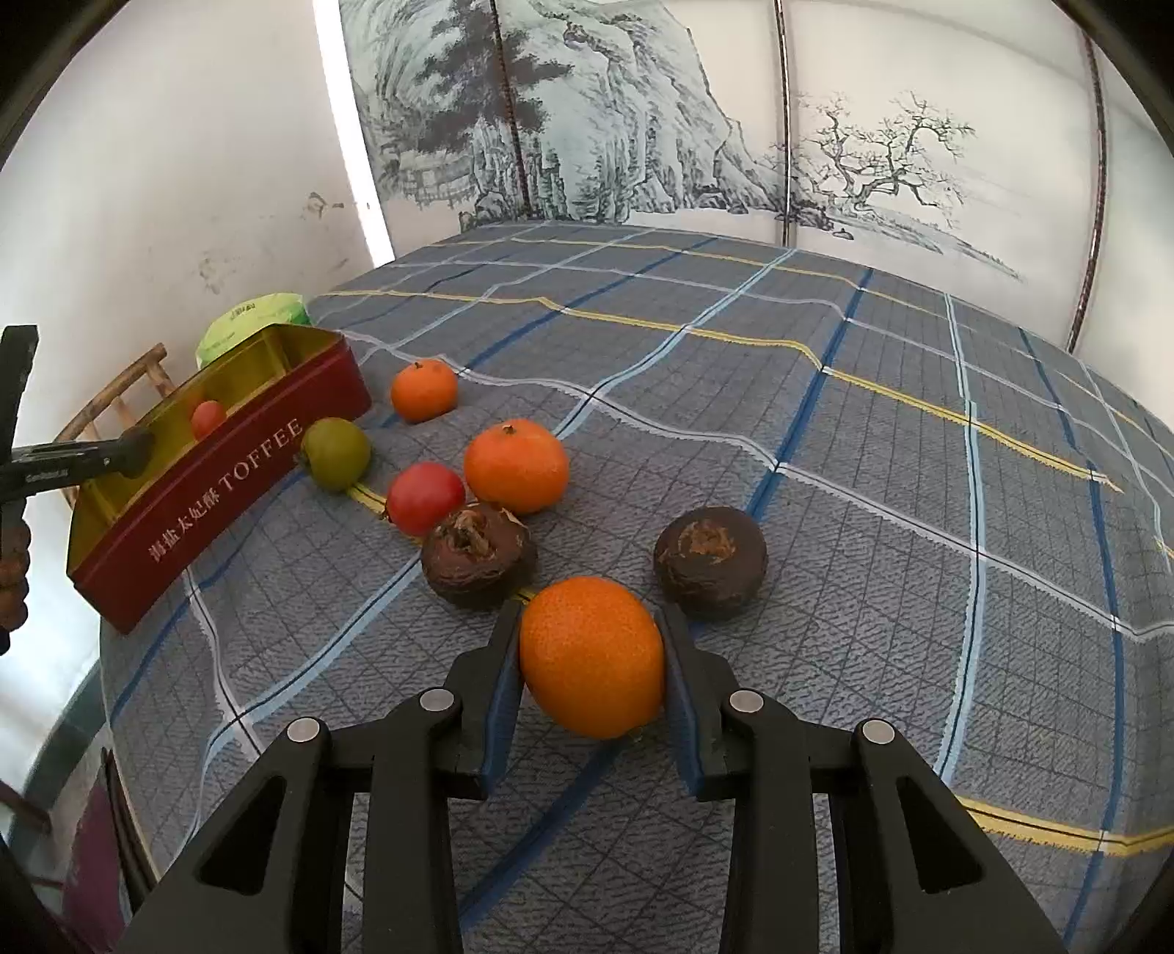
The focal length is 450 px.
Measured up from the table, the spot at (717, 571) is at 19 mm.
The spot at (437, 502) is 19 mm above the table.
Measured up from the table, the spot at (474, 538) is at 24 mm.
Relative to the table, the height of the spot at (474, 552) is 21 mm.
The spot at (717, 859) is 0 mm above the table.
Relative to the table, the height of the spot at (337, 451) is 22 mm.
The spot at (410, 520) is 15 mm above the table.
